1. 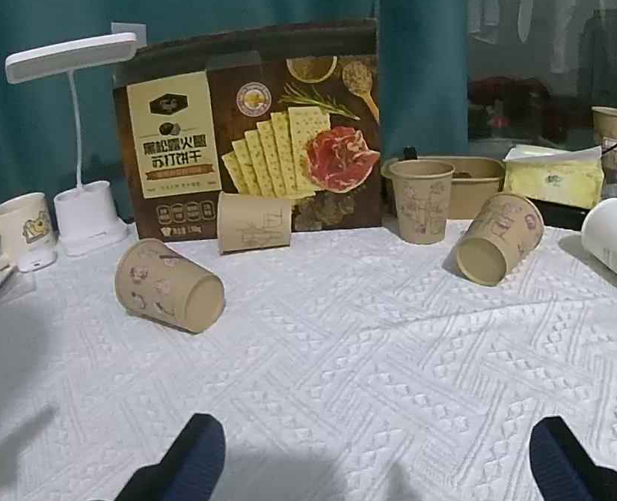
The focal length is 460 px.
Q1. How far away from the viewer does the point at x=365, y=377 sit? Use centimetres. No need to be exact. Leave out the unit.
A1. 32

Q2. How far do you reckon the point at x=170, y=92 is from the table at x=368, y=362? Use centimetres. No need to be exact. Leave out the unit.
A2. 39

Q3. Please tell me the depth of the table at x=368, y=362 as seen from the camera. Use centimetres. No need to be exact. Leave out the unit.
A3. 33

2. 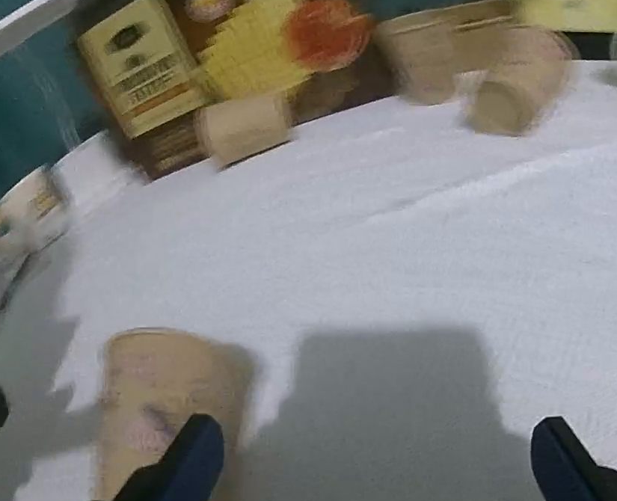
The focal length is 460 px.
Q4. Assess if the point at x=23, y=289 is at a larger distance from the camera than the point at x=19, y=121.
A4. no

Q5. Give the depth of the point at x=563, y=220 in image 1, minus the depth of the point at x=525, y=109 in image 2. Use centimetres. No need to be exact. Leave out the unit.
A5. 21

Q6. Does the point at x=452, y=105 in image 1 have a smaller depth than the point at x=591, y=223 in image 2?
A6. no

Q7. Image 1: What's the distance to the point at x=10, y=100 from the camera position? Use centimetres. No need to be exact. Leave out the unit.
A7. 63

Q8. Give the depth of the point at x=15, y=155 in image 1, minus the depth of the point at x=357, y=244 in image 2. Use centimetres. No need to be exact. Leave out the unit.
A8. 38

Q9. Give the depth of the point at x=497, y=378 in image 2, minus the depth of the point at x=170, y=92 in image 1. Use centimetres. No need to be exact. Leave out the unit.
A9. -34

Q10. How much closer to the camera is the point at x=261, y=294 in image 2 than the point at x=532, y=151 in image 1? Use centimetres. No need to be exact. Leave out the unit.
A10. 23

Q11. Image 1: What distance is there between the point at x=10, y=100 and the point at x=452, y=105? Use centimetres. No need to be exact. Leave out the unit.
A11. 71

